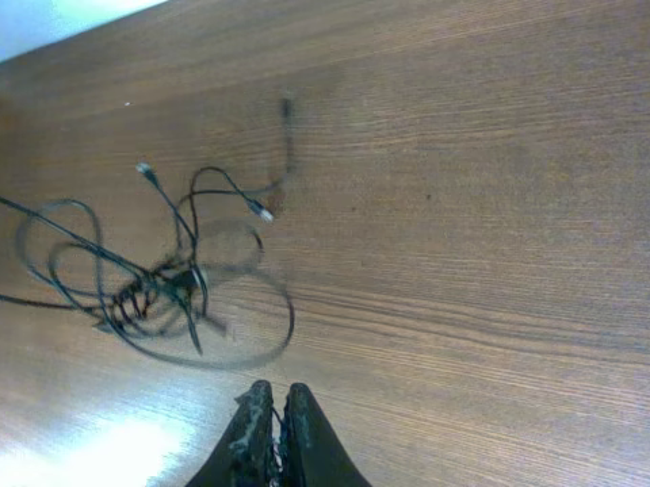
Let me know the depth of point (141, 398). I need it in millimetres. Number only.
533
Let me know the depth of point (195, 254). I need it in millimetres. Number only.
521
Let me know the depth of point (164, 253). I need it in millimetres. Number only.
545
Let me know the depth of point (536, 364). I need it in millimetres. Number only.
355
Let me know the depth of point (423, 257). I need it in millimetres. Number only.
403
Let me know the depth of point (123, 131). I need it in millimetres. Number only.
610
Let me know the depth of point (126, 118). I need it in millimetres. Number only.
610
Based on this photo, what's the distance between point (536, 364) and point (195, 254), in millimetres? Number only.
369
